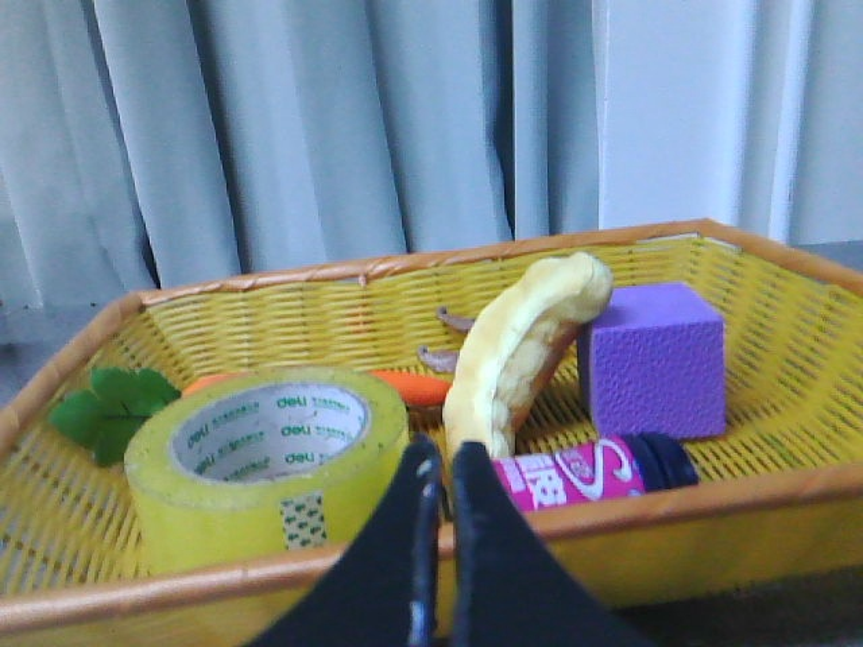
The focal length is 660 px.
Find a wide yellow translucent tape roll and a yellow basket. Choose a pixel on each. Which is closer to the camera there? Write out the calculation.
Wide yellow translucent tape roll: at (277, 458), depth ≈ 32.4 cm
Yellow basket: at (774, 511), depth ≈ 18.9 cm
Comparison: 18.9 < 32.4
Answer: yellow basket
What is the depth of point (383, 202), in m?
0.631
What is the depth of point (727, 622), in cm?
23.0
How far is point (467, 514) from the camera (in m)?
0.086
